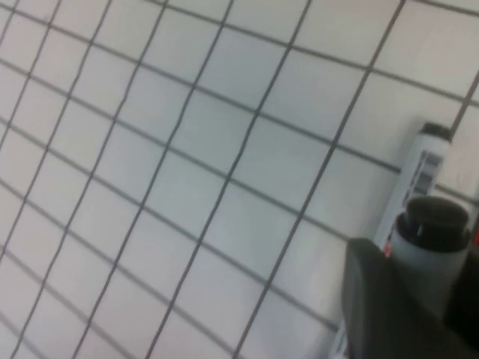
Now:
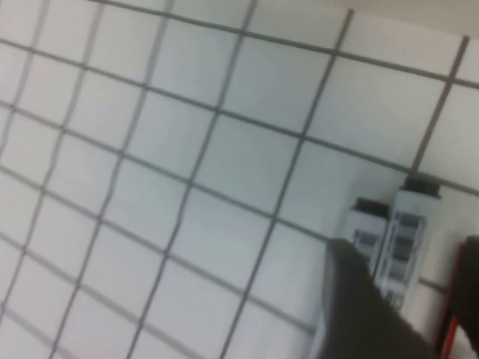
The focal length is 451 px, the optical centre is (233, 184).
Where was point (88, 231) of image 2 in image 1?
[155, 157]
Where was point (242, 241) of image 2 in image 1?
[304, 165]
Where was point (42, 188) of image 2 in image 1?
[111, 118]
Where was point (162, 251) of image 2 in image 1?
[225, 176]
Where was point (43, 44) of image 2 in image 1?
out of view
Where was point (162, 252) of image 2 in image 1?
[225, 176]
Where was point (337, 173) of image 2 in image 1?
[400, 103]
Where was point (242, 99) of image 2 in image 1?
[311, 35]
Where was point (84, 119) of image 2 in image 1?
[154, 55]
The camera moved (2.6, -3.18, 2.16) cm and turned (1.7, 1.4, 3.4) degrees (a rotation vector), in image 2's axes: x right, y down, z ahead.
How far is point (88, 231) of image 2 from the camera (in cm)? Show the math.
Match in image 1: (155, 157)
Lens distortion: small
With the camera's turn undone = (155, 157) rotated by (-1.7, -1.4, -3.4) degrees = (143, 175)
Disparity in y = 175 - 231 = -56 px
Pixels from centre = 175 - 184 = -9 px
Depth = (focal length * move down - pixels from centre * move ahead) / disparity = (451 * (-3.18) - (-9) * 2.16) / (-56) = (-1434.18 - (-19.44)) / (-56) = -1414.74 / (-56) = 25.3 cm
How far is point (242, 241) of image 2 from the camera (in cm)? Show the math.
Match in image 1: (304, 165)
Lens distortion: small
With the camera's turn undone = (304, 165) rotated by (-1.7, -1.4, -3.4) degrees = (292, 175)
Disparity in y = 175 - 241 = -66 px
Pixels from centre = 175 - 184 = -9 px
Depth = (focal length * move down - pixels from centre * move ahead) / disparity = (451 * (-3.18) - (-9) * 2.16) / (-66) = (-1434.18 - (-19.44)) / (-66) = -1414.74 / (-66) = 21.4 cm
